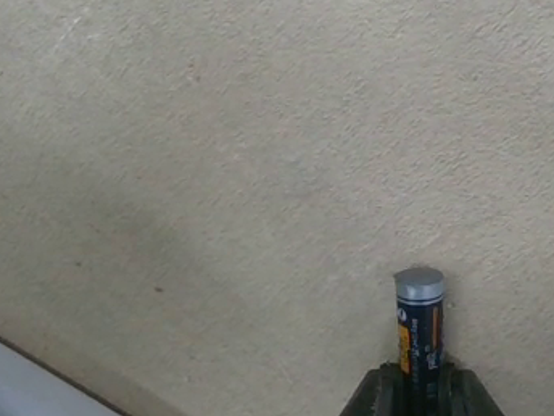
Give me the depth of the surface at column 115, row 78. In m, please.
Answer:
~0.157 metres
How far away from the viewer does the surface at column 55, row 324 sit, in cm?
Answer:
~17.8 centimetres
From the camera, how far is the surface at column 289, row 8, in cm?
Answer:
~14.0 centimetres
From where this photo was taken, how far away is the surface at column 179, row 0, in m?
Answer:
~0.148 metres
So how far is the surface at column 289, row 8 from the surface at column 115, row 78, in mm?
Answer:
~40 millimetres
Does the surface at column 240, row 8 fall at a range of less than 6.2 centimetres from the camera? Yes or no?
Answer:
No
